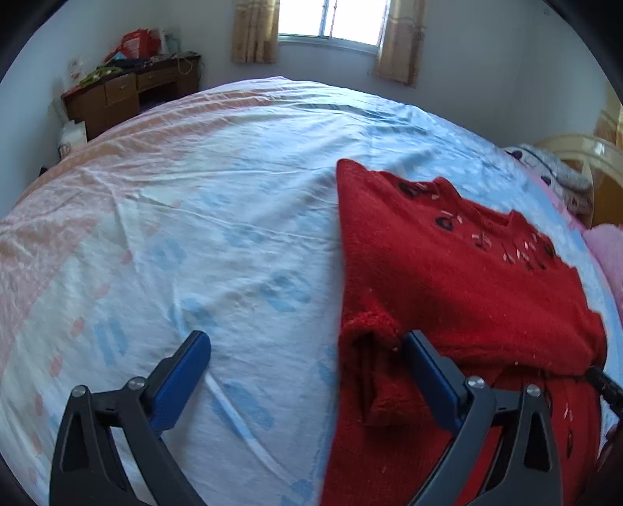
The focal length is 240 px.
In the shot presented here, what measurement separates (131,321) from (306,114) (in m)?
0.449

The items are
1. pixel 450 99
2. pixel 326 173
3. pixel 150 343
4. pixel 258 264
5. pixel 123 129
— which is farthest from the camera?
pixel 450 99

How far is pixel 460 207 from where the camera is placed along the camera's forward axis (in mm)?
221

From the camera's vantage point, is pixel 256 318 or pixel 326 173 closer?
pixel 256 318

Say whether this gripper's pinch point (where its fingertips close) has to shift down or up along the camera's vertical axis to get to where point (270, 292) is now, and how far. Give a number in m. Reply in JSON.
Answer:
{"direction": "up", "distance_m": 0.020}

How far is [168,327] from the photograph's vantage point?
107 millimetres

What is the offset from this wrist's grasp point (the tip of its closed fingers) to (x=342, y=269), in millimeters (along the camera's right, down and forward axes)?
(25, -32, 19)

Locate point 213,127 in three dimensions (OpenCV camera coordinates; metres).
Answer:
(-0.136, -0.209, 0.298)

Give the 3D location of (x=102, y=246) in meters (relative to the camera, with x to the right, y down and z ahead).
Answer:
(-0.151, -0.014, 0.131)

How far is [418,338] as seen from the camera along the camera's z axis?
9.5 cm

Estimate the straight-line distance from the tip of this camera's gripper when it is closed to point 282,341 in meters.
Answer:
0.021

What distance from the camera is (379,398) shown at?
87 millimetres

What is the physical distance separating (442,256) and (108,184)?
1.043 feet

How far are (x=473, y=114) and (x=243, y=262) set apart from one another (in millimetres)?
2158

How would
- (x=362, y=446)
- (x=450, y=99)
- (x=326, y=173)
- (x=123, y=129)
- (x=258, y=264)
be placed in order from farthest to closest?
(x=450, y=99) → (x=123, y=129) → (x=326, y=173) → (x=258, y=264) → (x=362, y=446)

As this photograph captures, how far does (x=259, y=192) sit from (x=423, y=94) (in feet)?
6.308

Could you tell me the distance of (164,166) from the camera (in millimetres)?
214

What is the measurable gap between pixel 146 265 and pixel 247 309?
0.075 m

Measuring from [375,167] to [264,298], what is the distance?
208 mm

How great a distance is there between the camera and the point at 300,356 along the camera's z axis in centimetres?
10.9

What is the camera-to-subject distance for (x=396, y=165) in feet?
0.880

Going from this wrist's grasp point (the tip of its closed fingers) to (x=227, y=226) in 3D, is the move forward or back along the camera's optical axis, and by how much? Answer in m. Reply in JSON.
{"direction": "forward", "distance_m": 0.031}

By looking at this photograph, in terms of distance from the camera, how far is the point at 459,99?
121.9 centimetres

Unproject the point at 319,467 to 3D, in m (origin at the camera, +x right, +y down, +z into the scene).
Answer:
(0.007, 0.086, 0.074)

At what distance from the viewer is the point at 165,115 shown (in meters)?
0.306

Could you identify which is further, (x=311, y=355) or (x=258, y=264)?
(x=258, y=264)

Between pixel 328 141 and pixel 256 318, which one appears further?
pixel 328 141
